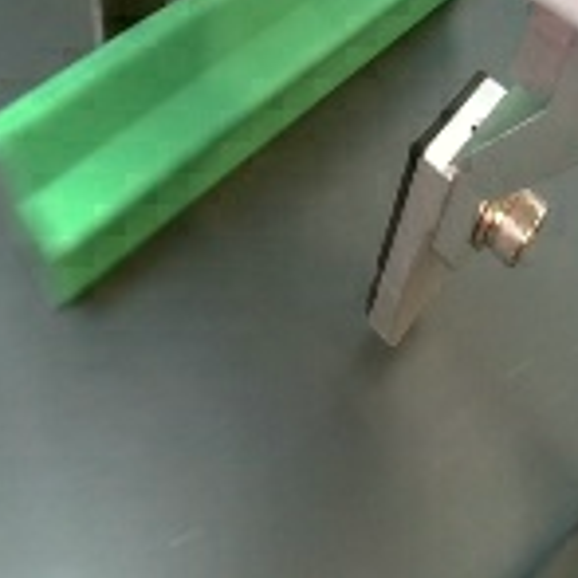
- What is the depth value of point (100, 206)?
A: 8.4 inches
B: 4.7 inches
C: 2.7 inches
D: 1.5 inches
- B: 4.7 inches
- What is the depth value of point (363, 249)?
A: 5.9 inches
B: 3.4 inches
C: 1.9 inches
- A: 5.9 inches
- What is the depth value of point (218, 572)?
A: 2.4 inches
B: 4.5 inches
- B: 4.5 inches
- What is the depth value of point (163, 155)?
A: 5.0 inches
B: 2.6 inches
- A: 5.0 inches
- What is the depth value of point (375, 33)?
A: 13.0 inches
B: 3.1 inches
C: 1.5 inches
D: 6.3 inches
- D: 6.3 inches
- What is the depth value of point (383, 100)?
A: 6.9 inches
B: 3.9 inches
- A: 6.9 inches
